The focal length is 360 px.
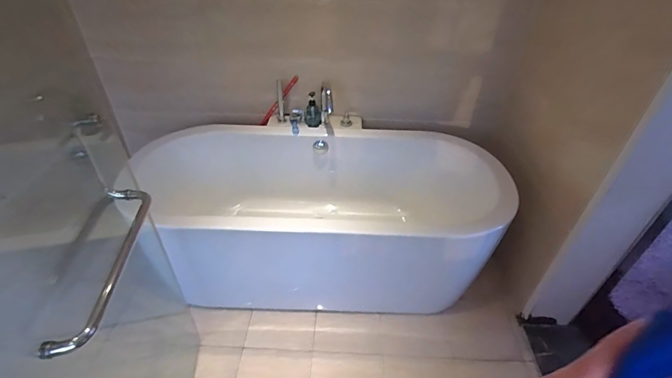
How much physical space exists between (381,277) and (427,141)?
0.645 metres

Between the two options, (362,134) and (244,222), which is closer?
(244,222)

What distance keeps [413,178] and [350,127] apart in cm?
39.5

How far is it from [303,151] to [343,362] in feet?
3.102

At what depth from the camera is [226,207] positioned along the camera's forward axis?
69.79 inches

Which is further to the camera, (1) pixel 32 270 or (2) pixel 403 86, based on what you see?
(2) pixel 403 86

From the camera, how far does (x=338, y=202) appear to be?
182.7cm

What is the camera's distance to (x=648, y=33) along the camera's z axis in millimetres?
1056

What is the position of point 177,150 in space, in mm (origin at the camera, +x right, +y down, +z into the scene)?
(-694, -167, 1560)

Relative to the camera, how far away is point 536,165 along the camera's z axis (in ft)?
5.034

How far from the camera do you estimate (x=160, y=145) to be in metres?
1.511

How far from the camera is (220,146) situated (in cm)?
163.4

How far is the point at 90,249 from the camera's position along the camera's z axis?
60.59 inches

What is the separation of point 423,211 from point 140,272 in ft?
4.333

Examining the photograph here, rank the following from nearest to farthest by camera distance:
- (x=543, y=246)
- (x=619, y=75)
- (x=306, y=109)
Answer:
(x=619, y=75) < (x=543, y=246) < (x=306, y=109)

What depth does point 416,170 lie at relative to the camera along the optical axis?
1.680m

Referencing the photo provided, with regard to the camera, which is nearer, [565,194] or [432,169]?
[565,194]

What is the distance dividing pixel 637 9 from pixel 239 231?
1.485 meters

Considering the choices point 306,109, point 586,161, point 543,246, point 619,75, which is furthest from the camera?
point 306,109

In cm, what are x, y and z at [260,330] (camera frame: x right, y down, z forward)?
(-32.6, 61.3, 154.6)

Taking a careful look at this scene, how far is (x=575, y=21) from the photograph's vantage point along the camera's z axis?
49.35 inches

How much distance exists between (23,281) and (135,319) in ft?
1.459

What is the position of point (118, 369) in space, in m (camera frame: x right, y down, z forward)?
(-0.880, 0.732, 1.447)
